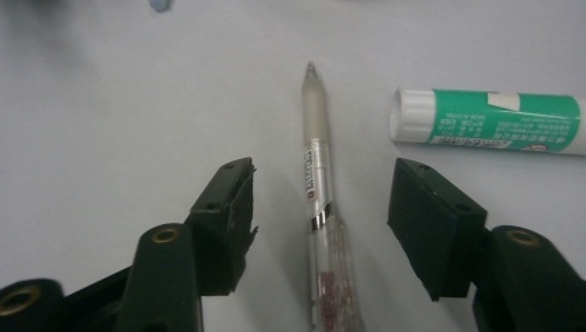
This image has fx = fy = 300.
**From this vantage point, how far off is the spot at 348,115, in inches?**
6.2 inches

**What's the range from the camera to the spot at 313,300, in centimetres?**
11.7 centimetres

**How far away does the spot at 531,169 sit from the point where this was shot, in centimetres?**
13.9 centimetres

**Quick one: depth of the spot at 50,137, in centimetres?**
16.3 centimetres

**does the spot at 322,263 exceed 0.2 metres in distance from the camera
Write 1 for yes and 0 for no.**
0

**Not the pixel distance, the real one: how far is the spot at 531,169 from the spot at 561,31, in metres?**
0.103 metres

